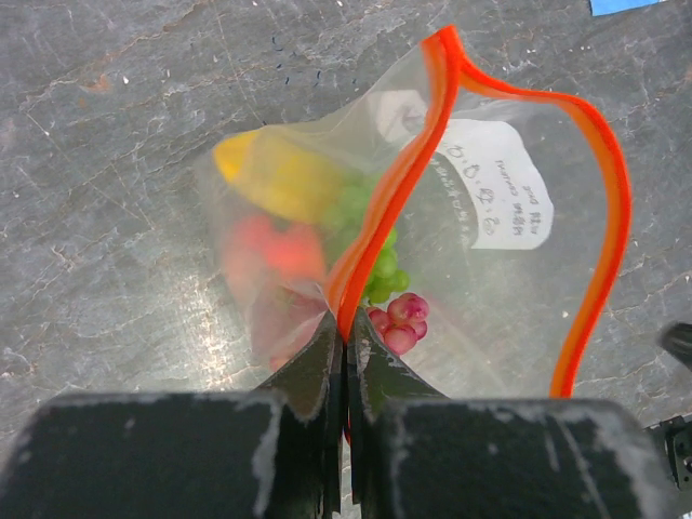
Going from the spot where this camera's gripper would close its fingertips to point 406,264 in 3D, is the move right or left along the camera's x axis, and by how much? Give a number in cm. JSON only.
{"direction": "right", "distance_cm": 5.2}

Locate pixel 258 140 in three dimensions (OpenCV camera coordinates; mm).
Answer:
(-79, -100, 355)

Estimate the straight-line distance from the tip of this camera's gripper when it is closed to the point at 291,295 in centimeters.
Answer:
21.3

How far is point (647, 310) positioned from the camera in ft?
1.475

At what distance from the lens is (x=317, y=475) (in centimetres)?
5.7

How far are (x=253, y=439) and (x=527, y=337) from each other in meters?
0.435

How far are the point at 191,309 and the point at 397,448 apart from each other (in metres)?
0.351

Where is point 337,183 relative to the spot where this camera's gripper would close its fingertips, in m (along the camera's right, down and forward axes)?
(-0.010, -0.084, 0.212)

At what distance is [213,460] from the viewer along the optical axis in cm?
3.0

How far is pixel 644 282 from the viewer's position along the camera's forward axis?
1.467 ft

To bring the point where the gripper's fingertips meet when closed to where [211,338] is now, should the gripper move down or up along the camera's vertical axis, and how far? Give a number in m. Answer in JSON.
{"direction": "down", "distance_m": 0.049}

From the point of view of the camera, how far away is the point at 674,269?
45.4cm

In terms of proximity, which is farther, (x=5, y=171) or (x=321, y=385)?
(x=5, y=171)

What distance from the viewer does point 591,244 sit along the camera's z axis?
0.431m

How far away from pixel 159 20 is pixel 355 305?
0.330m

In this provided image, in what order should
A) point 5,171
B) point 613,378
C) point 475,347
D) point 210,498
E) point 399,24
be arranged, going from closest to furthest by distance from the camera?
1. point 210,498
2. point 5,171
3. point 399,24
4. point 475,347
5. point 613,378

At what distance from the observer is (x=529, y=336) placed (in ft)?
1.384

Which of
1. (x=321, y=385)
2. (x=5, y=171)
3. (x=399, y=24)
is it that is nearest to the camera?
(x=321, y=385)

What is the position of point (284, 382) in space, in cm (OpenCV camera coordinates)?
(-1.3, 2.4, 8.4)

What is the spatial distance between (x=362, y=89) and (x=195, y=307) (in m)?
0.238

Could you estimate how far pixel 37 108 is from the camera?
1.057 feet

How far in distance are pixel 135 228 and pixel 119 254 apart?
0.025 m

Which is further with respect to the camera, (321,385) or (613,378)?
(613,378)

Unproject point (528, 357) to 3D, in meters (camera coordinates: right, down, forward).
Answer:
(0.177, 0.099, 0.423)

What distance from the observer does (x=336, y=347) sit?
105 millimetres

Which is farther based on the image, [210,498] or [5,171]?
[5,171]

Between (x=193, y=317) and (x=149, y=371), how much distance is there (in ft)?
0.187
